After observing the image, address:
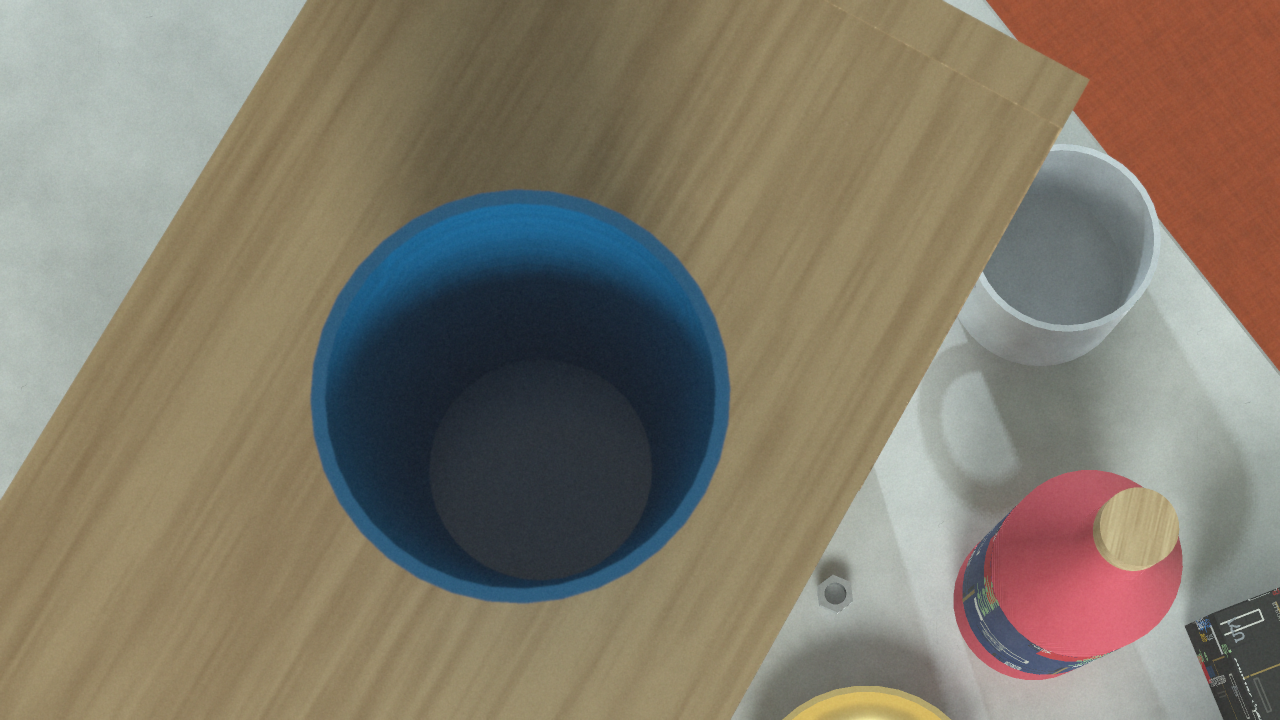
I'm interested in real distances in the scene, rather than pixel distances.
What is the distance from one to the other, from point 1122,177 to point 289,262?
2.264 feet

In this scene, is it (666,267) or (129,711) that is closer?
(666,267)

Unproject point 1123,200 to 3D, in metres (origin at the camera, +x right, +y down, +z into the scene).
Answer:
(0.230, -0.076, 1.323)

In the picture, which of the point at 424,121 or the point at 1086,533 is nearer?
the point at 424,121

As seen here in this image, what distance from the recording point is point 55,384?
1369mm

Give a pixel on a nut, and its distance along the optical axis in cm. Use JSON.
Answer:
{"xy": [846, 589], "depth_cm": 134.2}

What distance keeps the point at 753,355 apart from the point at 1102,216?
2.357ft

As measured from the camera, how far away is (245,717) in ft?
2.189

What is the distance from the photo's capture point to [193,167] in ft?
4.556

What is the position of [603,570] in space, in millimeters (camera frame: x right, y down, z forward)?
(-7, 42, 560)

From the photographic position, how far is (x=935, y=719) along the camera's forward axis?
4.317 ft

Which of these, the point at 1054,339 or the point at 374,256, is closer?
the point at 374,256

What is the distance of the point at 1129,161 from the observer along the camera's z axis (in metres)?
2.312

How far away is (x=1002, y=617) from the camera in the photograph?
120.7cm

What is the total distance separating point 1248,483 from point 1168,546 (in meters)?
0.323

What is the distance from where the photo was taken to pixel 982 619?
1.260 metres

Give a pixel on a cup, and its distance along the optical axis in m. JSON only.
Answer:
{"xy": [520, 396], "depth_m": 0.677}

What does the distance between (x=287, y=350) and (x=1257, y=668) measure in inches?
27.91

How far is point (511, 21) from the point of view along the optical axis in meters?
0.698
